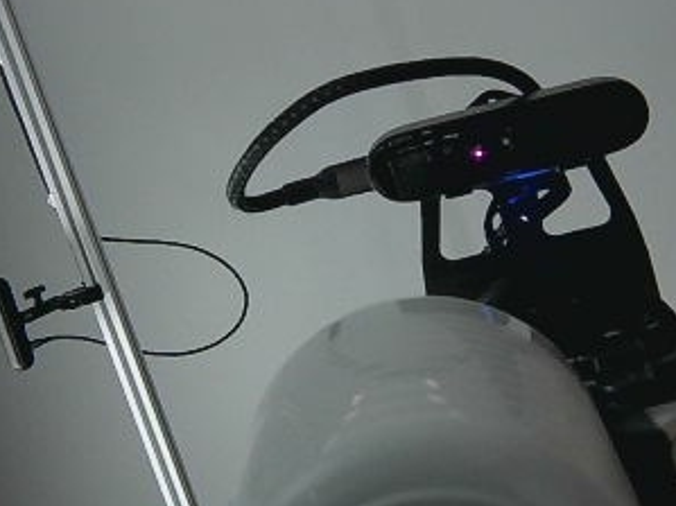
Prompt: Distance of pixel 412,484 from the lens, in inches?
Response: ~6.0 in.

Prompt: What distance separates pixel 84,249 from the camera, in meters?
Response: ~1.333 m.

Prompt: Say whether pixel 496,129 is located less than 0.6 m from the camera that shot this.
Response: Yes.

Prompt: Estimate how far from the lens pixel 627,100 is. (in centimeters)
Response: ~32.2 cm.

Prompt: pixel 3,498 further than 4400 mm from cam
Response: No.

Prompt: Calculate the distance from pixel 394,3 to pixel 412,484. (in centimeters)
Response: ~235.8 cm.

